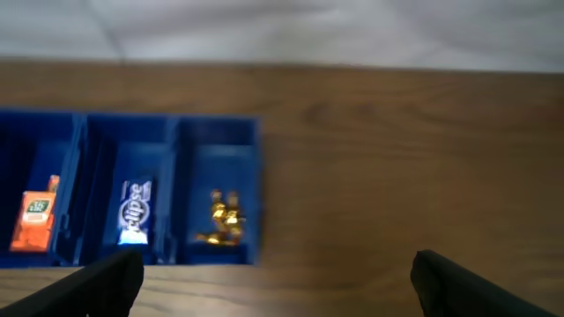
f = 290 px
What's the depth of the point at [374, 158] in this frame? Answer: About 0.435m from the camera.
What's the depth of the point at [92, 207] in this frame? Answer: About 0.331m from the camera.
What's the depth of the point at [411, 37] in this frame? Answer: About 0.412m from the camera.
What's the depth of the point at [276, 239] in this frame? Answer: About 0.381m from the camera.
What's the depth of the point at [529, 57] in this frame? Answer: About 0.483m from the camera.
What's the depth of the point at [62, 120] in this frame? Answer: About 0.327m from the camera.
